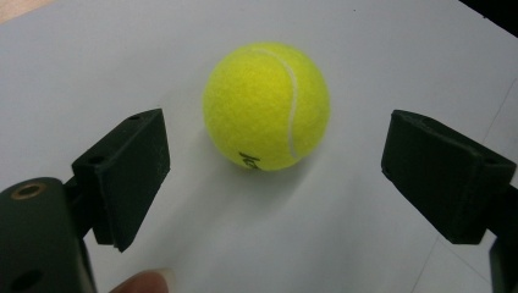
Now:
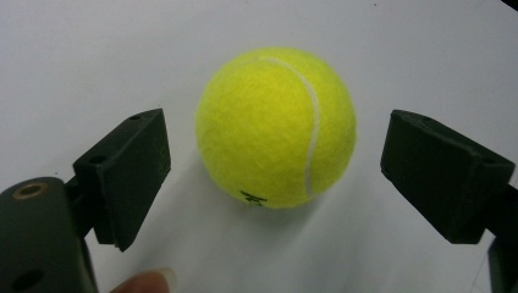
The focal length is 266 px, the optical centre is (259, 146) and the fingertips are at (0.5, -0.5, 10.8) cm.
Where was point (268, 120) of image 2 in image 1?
[258, 93]
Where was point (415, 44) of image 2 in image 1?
[389, 44]
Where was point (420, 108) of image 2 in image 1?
[394, 99]
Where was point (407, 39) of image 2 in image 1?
[381, 40]
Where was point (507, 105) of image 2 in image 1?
[469, 95]
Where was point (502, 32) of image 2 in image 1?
[465, 31]
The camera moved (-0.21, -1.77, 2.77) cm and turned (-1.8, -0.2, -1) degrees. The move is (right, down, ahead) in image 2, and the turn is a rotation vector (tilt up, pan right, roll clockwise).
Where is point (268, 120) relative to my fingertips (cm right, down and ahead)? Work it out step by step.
In image 1: (258, 93)
Lens distortion: small
With the camera's turn undone = (258, 93) rotated by (1.8, 0.2, 1) degrees = (260, 84)
Disparity in y = 84 - 120 = -36 px
Pixels from centre = 84 - 146 = -62 px
Depth = (focal length * move down - pixels from centre * move ahead) / disparity = (266 * (-1.77) - (-62) * 2.77) / (-36) = (-470.82 - (-171.74)) / (-36) = -299.08 / (-36) = 8.3 cm
Right of the camera = (x - centre x) * depth / focal length = (268 - 259) * 8.3 / 266 = 0.3 cm
Down from the camera = (y - centre y) * depth / focal length = (120 - 146) * 8.3 / 266 = -0.8 cm
Offset = (right, down, depth) - fingertips = (0.3, -0.8, 8.3) - (0.5, -0.5, 10.8) = (-0.2, -0.3, -2.5) cm
If I closed now, would that point be between the fingertips? maybe
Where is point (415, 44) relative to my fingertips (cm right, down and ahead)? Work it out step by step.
In image 1: (389, 44)
Lens distortion: small
With the camera's turn undone = (389, 44) rotated by (1.8, 0.2, 1) degrees = (394, 36)
Disparity in x = 394 - 415 = -21 px
Pixels from centre = 394 - 259 = 135 px
Depth = (focal length * move right - pixels from centre * move ahead) / disparity = (266 * (-0.21) - 135 * 2.77) / (-21) = (-55.86 - 373.95) / (-21) = -429.81 / (-21) = 20.5 cm
Right of the camera: about 12.2 cm
Down from the camera: about -8.0 cm
Offset = (right, down, depth) - fingertips = (12.2, -8.0, 20.5) - (0.5, -0.5, 10.8) = (11.7, -7.5, 9.7) cm
If I closed now, would that point be between the fingertips? no
